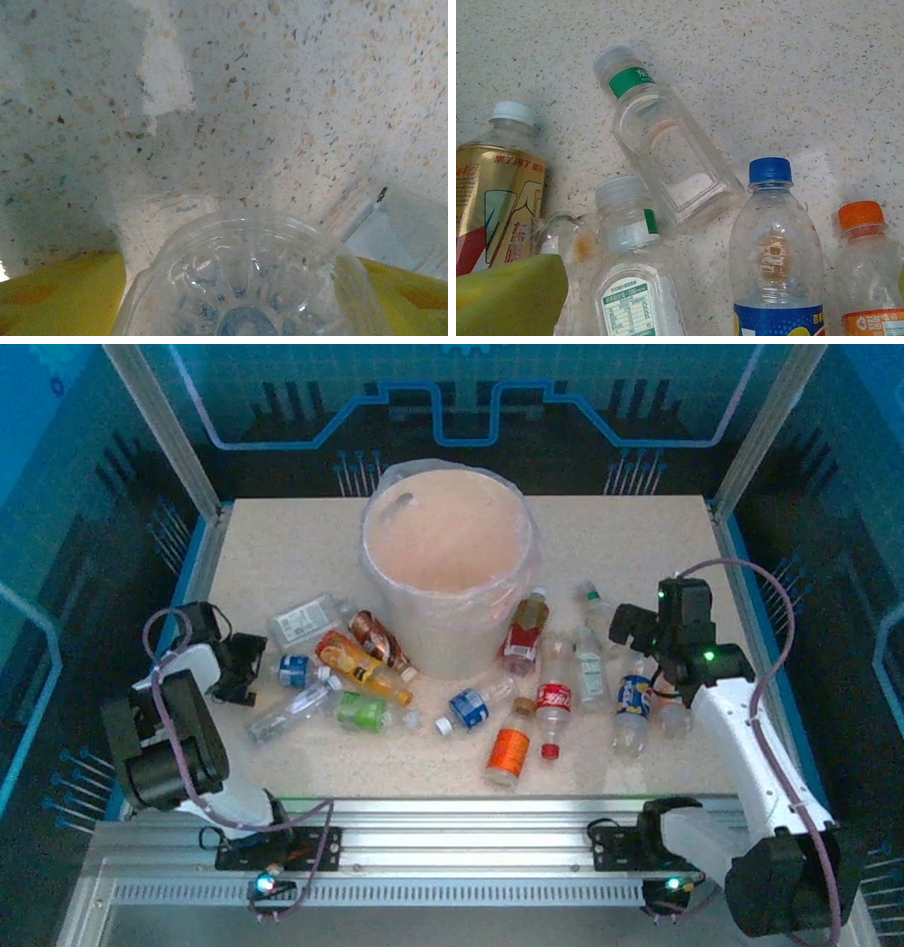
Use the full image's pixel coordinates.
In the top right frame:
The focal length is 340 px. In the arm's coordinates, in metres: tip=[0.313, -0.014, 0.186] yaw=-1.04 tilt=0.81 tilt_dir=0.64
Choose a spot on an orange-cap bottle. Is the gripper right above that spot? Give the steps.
Orange-cap bottle: pixel (865, 276)
Spot straight below the gripper: (753, 269)
Error right in the picture ≈ 0.067 m
Error up in the picture ≈ -0.004 m
Picture right, in the arm's axes = (cos(yaw), sin(yaw)) = (cos(-1.04), sin(-1.04)) = (0.506, -0.862)
Picture up, in the arm's axes = (-sin(yaw), cos(yaw)) = (0.862, 0.506)
Move = error right · picture right + error up · picture up = 0.067 · (0.506, -0.862) + (-0.004) · (0.862, 0.506) = (0.030, -0.060) m
New position = tip + move = (0.313, -0.014) + (0.030, -0.060) = (0.343, -0.074) m
Distance to move = √(0.030² + (-0.060)²) = 0.067 m
Lined up (within 0.02 m)? 0.067 ≥ 0.02, so no
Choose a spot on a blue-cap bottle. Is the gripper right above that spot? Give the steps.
Blue-cap bottle: pixel (771, 254)
Spot straight below the gripper: (753, 269)
Error right in the picture ≈ 0.011 m
Error up in the picture ≈ 0.009 m
Picture right, in the arm's axes = (cos(yaw), sin(yaw)) = (cos(-1.04), sin(-1.04)) = (0.506, -0.862)
Picture up, in the arm's axes = (-sin(yaw), cos(yaw)) = (0.862, 0.506)
Move = error right · picture right + error up · picture up = 0.011 · (0.506, -0.862) + 0.009 · (0.862, 0.506) = (0.013, -0.005) m
New position = tip + move = (0.313, -0.014) + (0.013, -0.005) = (0.326, -0.019) m
Distance to move = √(0.013² + (-0.005)²) = 0.014 m
Lined up (within 0.02 m)? 0.014 < 0.02, so yes
